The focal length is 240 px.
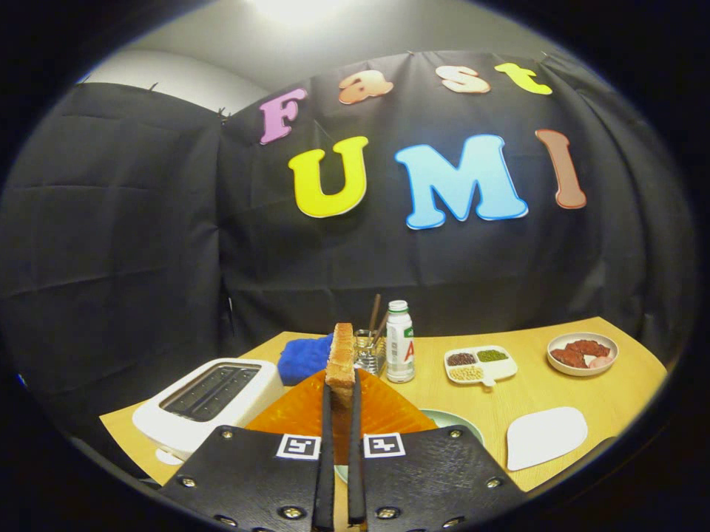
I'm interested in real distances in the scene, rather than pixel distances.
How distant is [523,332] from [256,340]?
1.076 meters

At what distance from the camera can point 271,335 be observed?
3.161 feet

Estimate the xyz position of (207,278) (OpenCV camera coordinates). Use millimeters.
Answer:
(-683, 63, 975)

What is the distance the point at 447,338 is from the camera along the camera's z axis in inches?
26.20

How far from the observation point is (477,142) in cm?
57.2

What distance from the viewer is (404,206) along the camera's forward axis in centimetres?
69.8

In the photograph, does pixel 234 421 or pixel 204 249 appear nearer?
pixel 234 421

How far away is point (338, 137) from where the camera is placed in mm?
766

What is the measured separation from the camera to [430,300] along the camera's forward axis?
27.16 inches

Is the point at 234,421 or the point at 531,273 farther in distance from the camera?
the point at 531,273

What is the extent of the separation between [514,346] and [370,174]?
0.730 m

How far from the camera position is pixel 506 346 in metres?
0.533

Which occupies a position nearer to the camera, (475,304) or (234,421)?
(234,421)

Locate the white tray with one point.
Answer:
(546,436)

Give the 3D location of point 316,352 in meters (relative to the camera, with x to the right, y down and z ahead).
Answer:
(-0.089, 0.234, 0.536)

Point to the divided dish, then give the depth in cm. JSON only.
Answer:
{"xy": [479, 365], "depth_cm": 45.7}

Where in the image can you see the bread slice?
(341,355)

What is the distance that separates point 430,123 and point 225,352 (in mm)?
1425

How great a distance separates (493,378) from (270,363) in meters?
0.434

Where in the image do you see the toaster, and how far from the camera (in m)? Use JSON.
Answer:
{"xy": [208, 399], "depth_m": 0.196}

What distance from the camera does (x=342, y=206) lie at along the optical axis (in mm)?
781
